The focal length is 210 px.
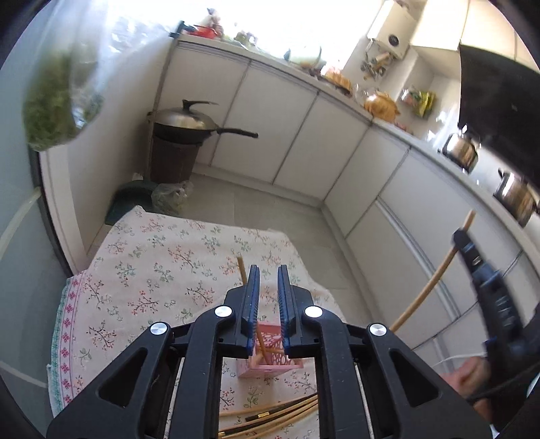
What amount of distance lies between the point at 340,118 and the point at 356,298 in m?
0.998

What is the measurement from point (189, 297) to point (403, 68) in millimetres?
1999

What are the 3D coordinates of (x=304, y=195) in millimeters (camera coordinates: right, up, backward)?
(238, 173, -1405)

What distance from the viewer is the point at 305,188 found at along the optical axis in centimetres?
136.1

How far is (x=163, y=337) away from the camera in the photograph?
0.198 feet

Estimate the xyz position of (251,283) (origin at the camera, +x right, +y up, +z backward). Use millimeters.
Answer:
(-10, -32, -105)

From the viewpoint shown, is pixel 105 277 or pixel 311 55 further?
pixel 311 55

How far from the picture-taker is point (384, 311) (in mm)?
778

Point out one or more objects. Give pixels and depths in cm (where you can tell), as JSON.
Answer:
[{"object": "lidded wok", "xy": [189, 123], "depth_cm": 72.7}, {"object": "floral tablecloth", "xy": [152, 270], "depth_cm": 36.1}, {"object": "pink cutout utensil box", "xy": [273, 361]}]

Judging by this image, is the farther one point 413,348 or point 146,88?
point 146,88

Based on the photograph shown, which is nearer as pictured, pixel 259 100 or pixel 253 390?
pixel 253 390

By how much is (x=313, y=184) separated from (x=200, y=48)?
42.30 inches

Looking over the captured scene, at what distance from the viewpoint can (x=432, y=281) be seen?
134 mm

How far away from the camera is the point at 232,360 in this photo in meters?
0.300

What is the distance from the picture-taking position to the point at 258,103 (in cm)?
95.9

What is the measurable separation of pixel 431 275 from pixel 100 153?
4.144 feet

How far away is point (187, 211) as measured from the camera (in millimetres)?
927

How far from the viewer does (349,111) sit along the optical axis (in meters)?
1.037
